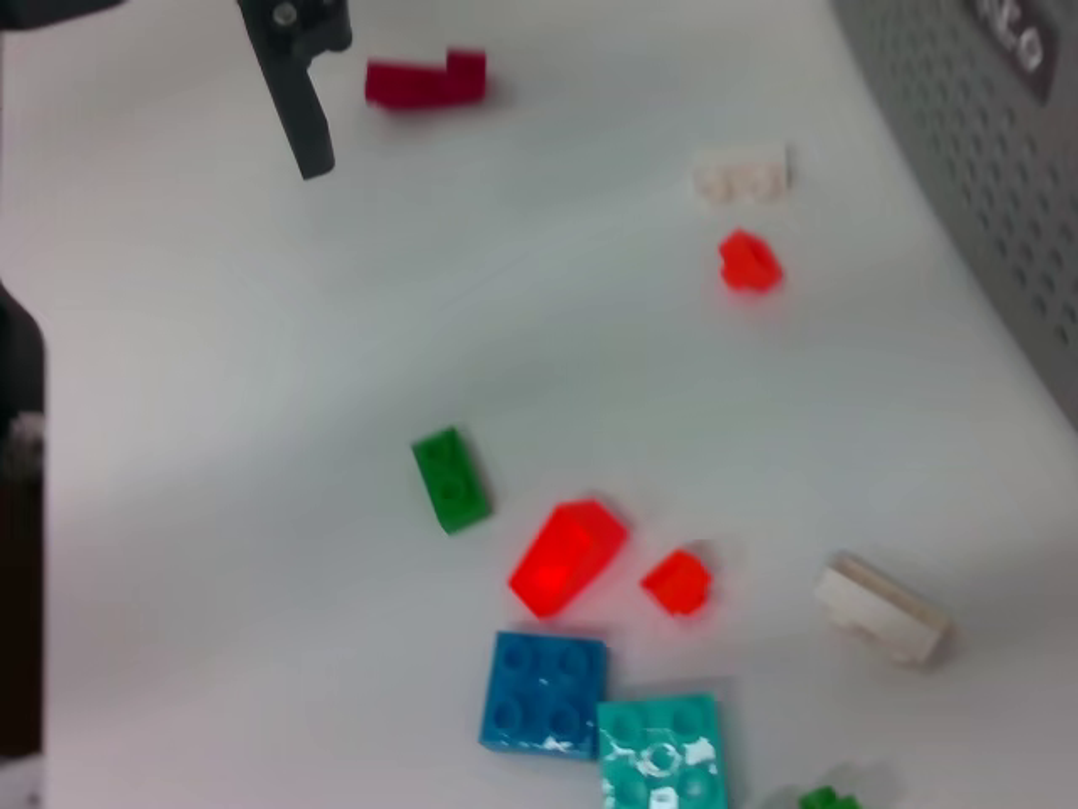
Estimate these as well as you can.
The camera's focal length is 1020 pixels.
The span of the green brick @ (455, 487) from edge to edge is 1.6 cm.
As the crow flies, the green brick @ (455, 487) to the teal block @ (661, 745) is 10.1 cm.
